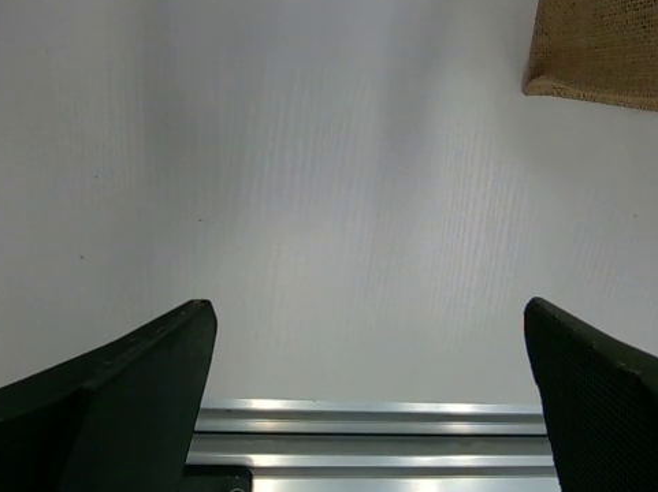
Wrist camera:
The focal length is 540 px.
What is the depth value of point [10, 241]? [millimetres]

~305 mm

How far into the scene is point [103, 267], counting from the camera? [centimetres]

~31.4 cm

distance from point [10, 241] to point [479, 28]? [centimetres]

~28.7 cm

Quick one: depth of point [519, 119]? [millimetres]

~310 mm

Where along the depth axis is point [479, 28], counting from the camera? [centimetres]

~29.3 cm

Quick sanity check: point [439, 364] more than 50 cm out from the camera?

no

